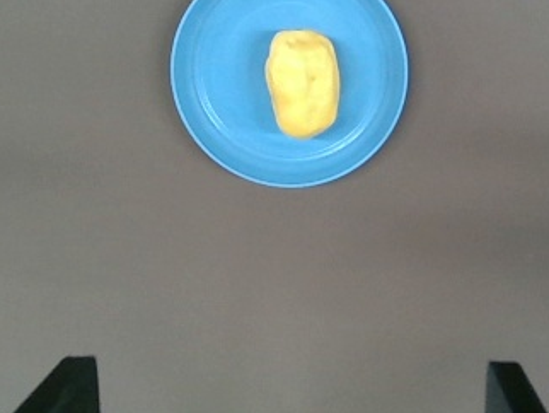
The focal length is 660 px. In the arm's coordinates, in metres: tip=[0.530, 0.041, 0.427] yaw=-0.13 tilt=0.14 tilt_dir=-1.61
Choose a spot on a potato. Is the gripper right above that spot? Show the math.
Potato: at (300, 65)
Going straight down, the gripper lands at: (316, 90)
Gap right in the picture ≈ -0.013 m
Gap up in the picture ≈ 0.021 m
Picture right, in the arm's axes = (cos(yaw), sin(yaw)) = (cos(-0.13), sin(-0.13)) = (0.992, -0.130)
Picture up, in the arm's axes = (-sin(yaw), cos(yaw)) = (0.130, 0.992)
Move = gap right × picture right + gap up × picture up = -0.013 × (0.992, -0.130) + 0.021 × (0.130, 0.992) = (-0.010, 0.023) m
Target = tip + move = (0.530, 0.041) + (-0.010, 0.023) = (0.520, 0.064) m
Length of the move = √((-0.010)² + 0.023²) = 0.025 m
Lined up (within 0.02 m)? 0.025 ≥ 0.02, so no
